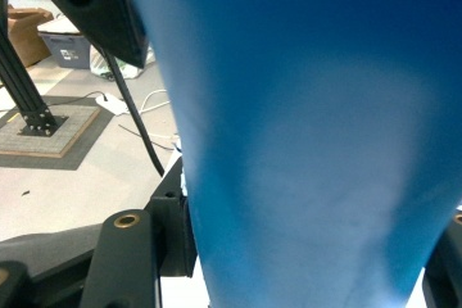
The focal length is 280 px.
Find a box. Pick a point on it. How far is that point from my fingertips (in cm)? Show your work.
Where the fingertips would meet: at (273, 169), depth ~ 11.2 cm
Box: at (68, 46), depth ~ 194.0 cm
Ahead = object depth - fingertip depth = 194.0 - 11.2 = 182.8 cm
Right of the fingertips ~ -128.8 cm
Down from the fingertips ~ -75.5 cm
Distance = sqrt(ahead**2 + right**2 + down**2) = sqrt(182.8**2 + (-128.8)**2 + (-75.5)**2) = 236.0 cm
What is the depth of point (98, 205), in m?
1.130
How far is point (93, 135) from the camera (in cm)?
147.2
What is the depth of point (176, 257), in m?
0.084
